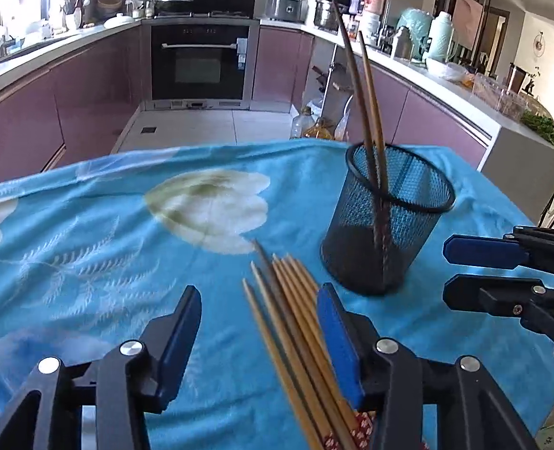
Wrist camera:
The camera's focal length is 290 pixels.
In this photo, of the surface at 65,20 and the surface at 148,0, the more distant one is the surface at 148,0.
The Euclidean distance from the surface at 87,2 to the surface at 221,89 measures 1.37 metres.
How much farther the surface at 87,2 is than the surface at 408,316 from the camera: 1.13 metres.
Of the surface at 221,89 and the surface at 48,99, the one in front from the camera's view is the surface at 48,99.
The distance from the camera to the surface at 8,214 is 0.21 metres.
